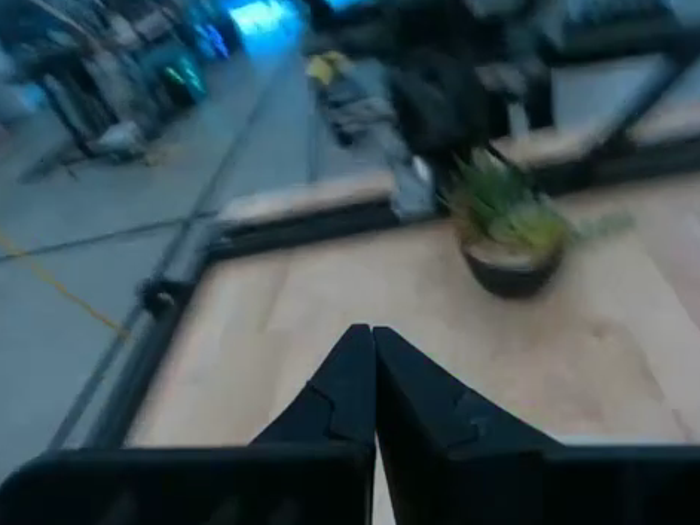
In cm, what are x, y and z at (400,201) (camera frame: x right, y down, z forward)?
(6.7, -8.2, 65.1)

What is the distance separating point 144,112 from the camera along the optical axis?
4451 millimetres

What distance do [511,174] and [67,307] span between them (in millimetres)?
2670

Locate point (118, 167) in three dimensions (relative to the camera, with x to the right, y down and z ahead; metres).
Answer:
(-2.029, -0.831, 4.122)

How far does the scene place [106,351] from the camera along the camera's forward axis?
2112mm

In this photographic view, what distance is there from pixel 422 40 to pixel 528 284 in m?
0.237

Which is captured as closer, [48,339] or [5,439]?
[5,439]

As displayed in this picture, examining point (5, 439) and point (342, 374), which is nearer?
point (342, 374)

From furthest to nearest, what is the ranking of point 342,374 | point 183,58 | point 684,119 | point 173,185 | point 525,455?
point 183,58, point 173,185, point 684,119, point 342,374, point 525,455

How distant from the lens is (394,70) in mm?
389

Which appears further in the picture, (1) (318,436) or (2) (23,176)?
(2) (23,176)

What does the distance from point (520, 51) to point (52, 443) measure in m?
2.039

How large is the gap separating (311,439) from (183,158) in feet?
13.361

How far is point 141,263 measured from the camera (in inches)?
104.78

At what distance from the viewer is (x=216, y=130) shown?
161.87 inches

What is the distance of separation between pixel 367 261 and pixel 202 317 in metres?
0.223

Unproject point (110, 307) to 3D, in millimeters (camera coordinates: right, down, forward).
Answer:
(-1221, 227, 2396)

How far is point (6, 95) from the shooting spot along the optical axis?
527.4cm

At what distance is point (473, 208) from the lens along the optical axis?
47.3 cm

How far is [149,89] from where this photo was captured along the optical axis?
4.486 meters

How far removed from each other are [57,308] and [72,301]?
8.6 centimetres

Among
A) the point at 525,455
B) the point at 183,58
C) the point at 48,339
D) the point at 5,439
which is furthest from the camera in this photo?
the point at 183,58

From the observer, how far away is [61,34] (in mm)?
4004
